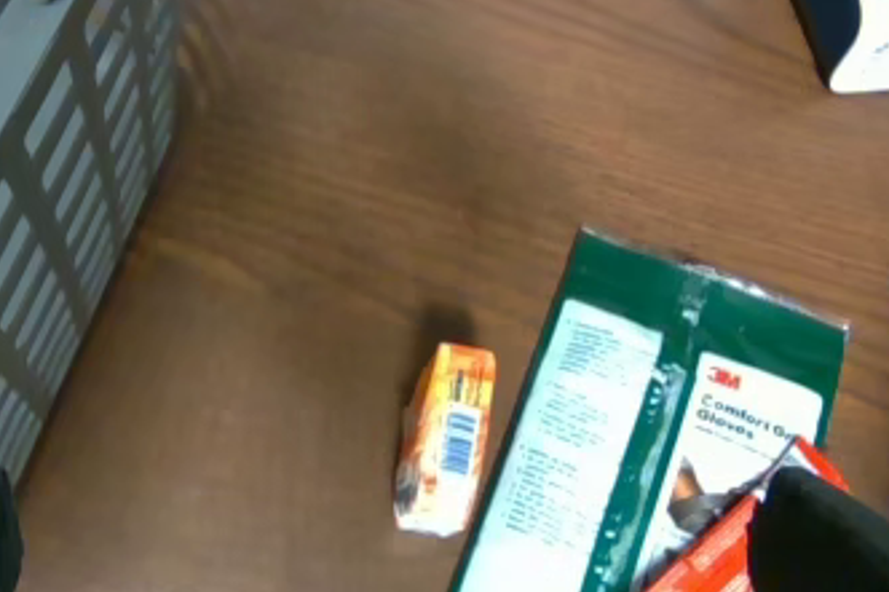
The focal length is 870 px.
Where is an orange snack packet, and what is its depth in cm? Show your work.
Position in the image: (440, 462)
Opposite edges: (431, 531), (459, 345)
Apparent span = sqrt((459 - 431)^2 + (531 - 345)^2) = 188 px
Physical span: about 7.7 cm
Distance = focal length * physical span / apparent span = 870 * 7.7 / 188 = 35.6 cm
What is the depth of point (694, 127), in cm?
50.0
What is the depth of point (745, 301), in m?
0.435
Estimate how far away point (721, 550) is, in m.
0.372
